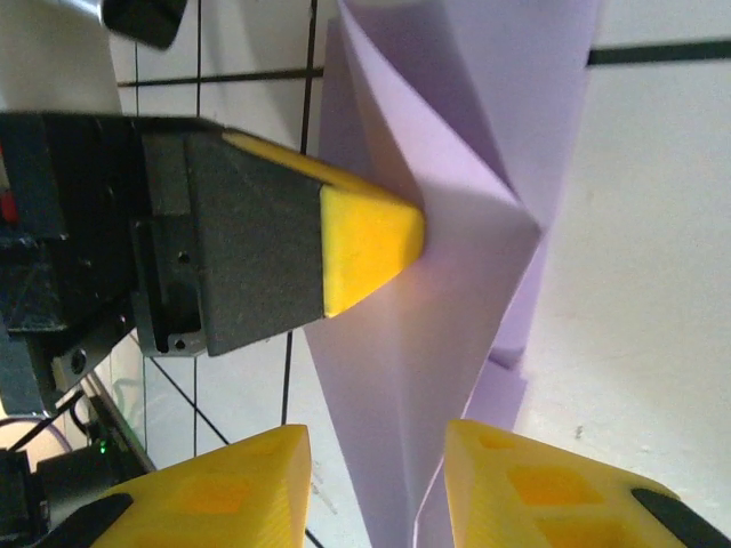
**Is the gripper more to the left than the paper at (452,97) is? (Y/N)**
Y

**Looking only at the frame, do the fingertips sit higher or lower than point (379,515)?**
The fingertips are higher in the frame.

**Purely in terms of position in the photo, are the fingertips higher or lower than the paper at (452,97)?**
In the photo, the fingertips appear lower than the paper at (452,97).

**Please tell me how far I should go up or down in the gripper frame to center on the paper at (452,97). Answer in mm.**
For the arm to point straight at the paper at (452,97), its up/down shift in gripper coordinates is 61 mm up.

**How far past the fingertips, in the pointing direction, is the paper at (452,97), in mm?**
Depth-wise, along the approach, the paper at (452,97) lies in front of the fingers by 69 mm.

